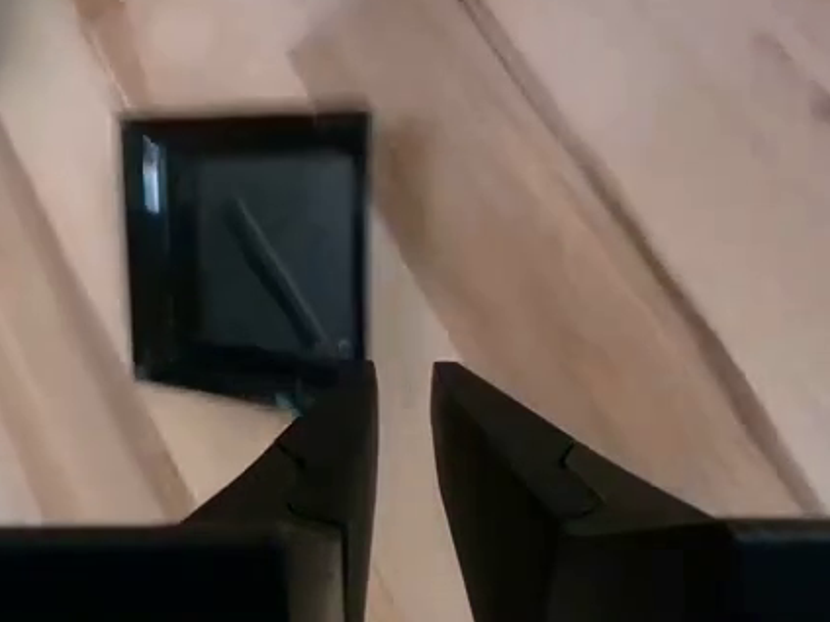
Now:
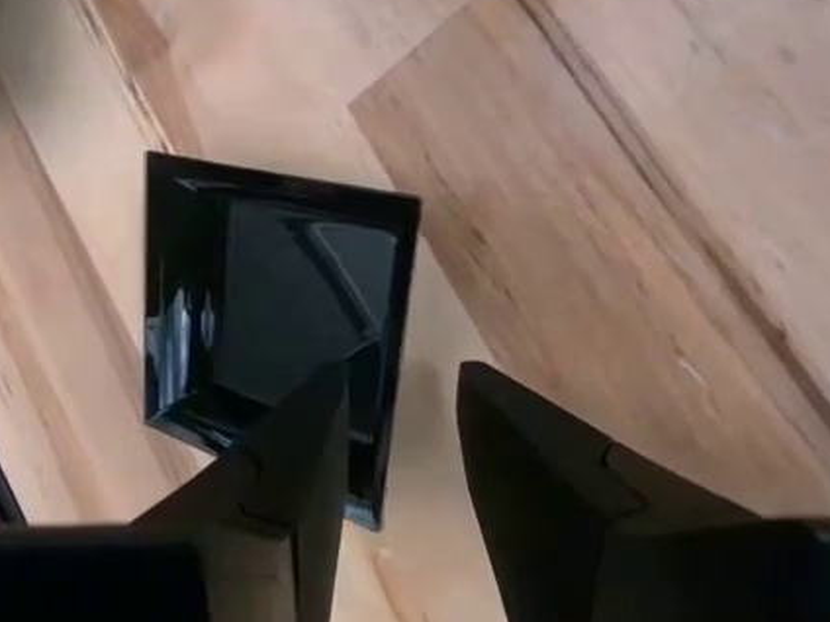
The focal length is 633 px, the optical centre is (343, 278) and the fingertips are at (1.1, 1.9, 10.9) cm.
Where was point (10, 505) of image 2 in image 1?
out of view
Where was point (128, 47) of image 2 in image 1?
[84, 1]
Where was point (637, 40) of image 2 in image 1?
out of view
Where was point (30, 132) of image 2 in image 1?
out of view
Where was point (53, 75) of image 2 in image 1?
[5, 29]
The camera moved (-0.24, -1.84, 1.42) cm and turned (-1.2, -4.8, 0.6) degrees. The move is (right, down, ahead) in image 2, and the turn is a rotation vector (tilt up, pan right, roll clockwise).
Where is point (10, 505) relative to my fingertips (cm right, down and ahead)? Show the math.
In image 1: out of view, so can't triangulate
Estimated depth ≈ 21.7 cm
Right of the camera = (x - centre x) × depth / focal length = (10 - 343) × 21.7 / 633 = -11.4 cm
Down from the camera = (y - centre y) × depth / focal length = (505 - 278) × 21.7 / 633 = 7.8 cm
Offset = (right, down, depth) - fingertips = (-11.4, 7.8, 21.7) - (1.1, 1.9, 10.9) = (-12.5, 5.9, 10.8) cm
Between the fingers? no
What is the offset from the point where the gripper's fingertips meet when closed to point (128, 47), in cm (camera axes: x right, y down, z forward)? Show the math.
In image 1: (84, 1)
Lens distortion: small
Without the rotation = (84, 1) rotated by (1.2, 4.8, -0.6) degrees = (139, -4)
Disparity in y = -4 - 47 = -51 px
Pixels from centre = -4 - 278 = -282 px
Depth = (focal length × move down - pixels from centre × move ahead) / disparity = (633 × (-1.84) - (-282) × 1.42) / (-51) = (-1164.72 - (-400.44)) / (-51) = -764.28 / (-51) = 15.0 cm
Right of the camera = (x - centre x) × depth / focal length = (128 - 343) × 15.0 / 633 = -5.1 cm
Down from the camera = (y - centre y) × depth / focal length = (47 - 278) × 15.0 / 633 = -5.5 cm
Offset = (right, down, depth) - fingertips = (-5.1, -5.5, 15.0) - (1.1, 1.9, 10.9) = (-6.2, -7.4, 4.1) cm
Between the fingers? no
